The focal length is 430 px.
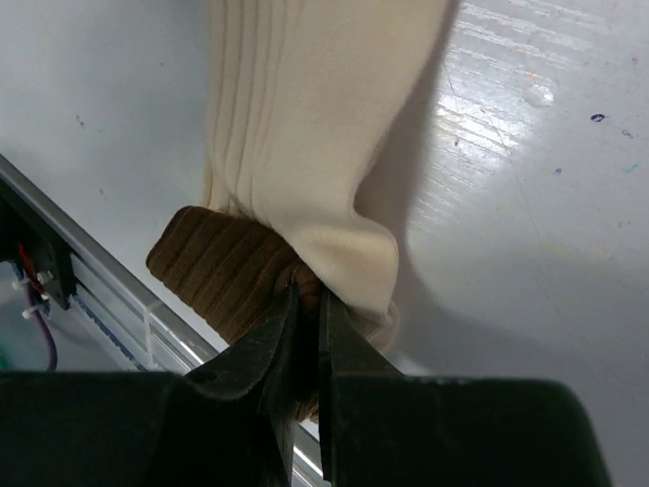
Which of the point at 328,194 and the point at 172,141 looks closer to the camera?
the point at 328,194

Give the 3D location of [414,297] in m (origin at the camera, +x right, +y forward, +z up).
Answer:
(0.029, 0.135, -0.017)

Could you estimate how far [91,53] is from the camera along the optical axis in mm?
205

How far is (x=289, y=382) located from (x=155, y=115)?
0.146 m

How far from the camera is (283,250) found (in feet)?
0.468

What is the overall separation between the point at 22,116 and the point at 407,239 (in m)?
0.296

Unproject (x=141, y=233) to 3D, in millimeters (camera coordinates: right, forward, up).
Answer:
(-102, 240, 6)

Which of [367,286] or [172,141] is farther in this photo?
[172,141]

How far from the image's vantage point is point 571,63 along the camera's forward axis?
0.285 ft

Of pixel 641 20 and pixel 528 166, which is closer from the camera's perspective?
pixel 641 20

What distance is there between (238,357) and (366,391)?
58 mm

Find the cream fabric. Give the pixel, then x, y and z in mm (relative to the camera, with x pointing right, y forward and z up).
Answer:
[309,94], at (-4, 119, 42)

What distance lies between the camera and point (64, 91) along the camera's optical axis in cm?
23.8

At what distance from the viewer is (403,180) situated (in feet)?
0.400

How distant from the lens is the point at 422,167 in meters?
0.117

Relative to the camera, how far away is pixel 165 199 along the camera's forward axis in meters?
0.210

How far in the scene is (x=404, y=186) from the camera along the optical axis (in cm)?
12.2

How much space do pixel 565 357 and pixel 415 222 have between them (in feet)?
0.174

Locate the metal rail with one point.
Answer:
[113,311]

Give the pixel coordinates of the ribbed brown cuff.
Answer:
(216,284)
